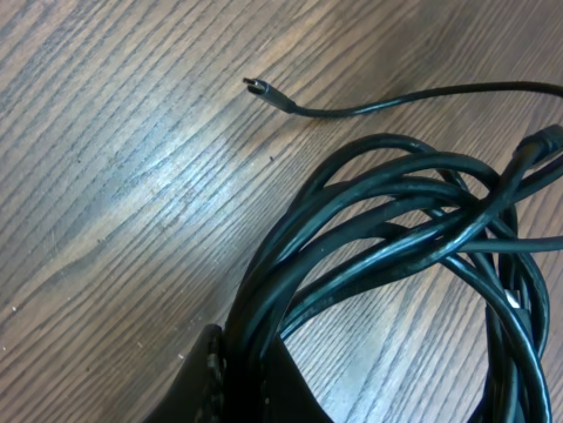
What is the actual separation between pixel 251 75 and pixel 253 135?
0.121ft

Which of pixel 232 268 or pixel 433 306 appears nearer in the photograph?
pixel 232 268

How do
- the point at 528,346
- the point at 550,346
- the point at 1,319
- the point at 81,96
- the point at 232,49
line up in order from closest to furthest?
the point at 528,346
the point at 1,319
the point at 81,96
the point at 232,49
the point at 550,346

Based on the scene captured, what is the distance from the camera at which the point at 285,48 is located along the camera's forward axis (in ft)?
0.773

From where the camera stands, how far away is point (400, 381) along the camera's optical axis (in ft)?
0.764

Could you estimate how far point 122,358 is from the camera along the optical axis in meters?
0.191

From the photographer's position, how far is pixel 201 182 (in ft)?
0.697

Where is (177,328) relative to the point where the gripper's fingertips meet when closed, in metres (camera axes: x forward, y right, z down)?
(0.106, -0.047, 0.029)

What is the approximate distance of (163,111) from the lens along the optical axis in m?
0.211

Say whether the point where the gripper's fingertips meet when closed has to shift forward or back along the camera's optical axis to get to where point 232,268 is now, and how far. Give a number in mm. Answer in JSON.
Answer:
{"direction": "forward", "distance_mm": 117}

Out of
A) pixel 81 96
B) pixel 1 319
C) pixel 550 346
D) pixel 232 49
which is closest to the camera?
pixel 1 319

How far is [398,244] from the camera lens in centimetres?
10.0

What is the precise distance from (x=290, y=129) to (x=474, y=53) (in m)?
0.148

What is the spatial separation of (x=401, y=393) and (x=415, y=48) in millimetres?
219

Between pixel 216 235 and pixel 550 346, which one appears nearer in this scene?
pixel 216 235

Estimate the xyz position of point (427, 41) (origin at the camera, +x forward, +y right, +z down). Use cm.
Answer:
(26.4, 9.8, -11.4)

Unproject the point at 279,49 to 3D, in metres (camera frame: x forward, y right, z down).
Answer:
(0.234, -0.002, -0.099)

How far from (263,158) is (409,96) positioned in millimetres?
107

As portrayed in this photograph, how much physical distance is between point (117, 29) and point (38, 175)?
93mm

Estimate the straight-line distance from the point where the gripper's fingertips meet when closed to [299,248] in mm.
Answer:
28

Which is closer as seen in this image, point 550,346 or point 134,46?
point 134,46

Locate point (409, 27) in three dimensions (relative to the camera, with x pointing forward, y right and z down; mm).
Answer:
(262, 85, -123)

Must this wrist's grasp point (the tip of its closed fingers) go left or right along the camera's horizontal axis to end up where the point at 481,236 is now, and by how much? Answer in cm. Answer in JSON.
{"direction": "right", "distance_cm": 6.3}

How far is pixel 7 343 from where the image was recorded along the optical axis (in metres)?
0.177

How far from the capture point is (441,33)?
268 mm

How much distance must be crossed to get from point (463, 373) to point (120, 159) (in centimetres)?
24.3

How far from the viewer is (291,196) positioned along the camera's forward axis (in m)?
0.226
